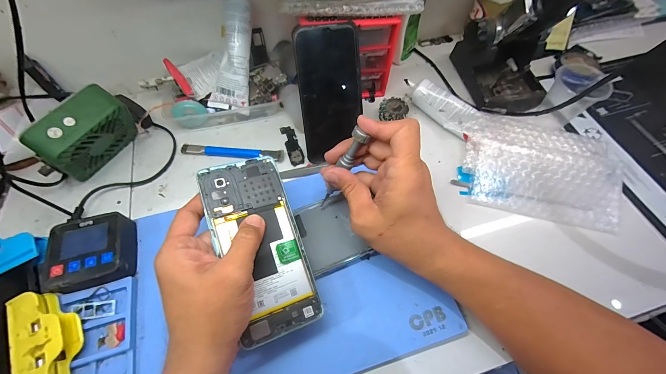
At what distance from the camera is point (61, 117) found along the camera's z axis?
0.306 metres

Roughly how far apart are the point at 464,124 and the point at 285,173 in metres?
0.258

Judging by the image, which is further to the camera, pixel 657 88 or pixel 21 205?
pixel 657 88

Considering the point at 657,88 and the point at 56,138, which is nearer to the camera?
the point at 56,138

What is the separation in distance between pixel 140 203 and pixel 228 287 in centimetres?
22.8

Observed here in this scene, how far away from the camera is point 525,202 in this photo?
0.358 m

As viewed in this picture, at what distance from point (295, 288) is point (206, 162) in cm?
22.8

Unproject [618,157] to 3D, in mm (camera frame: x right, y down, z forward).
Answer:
(388, -40, 398)

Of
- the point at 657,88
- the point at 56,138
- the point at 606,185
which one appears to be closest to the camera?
the point at 56,138

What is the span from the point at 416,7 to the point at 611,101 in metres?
0.359

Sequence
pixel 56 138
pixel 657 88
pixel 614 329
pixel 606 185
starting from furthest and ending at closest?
pixel 657 88
pixel 606 185
pixel 56 138
pixel 614 329

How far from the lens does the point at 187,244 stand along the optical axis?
23.4 cm

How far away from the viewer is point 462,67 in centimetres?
47.3

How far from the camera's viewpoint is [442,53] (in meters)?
0.512

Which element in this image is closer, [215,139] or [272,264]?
[272,264]

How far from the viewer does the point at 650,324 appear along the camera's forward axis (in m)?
0.573

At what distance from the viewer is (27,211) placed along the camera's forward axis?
35.6 centimetres

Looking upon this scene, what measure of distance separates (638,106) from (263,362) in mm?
626

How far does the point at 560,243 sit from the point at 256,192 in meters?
0.347

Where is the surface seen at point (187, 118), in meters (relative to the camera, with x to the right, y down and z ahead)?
(-0.200, -0.095, 0.404)

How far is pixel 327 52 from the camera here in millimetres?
351

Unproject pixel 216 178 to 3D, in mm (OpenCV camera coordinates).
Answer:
(-111, -8, 279)

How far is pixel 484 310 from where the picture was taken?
25.1 centimetres
